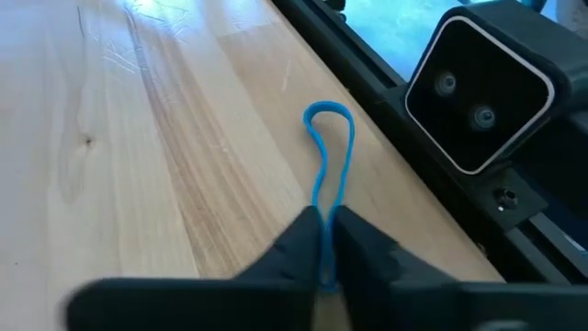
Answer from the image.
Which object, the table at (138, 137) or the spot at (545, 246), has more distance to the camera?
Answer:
the table at (138, 137)
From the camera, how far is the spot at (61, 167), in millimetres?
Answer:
119 millimetres
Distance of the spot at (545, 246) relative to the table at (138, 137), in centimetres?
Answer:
16.0 centimetres
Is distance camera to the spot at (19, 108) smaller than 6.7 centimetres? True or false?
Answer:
false
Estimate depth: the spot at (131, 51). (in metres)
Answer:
0.159 metres
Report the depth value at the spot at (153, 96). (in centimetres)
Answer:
14.1 centimetres
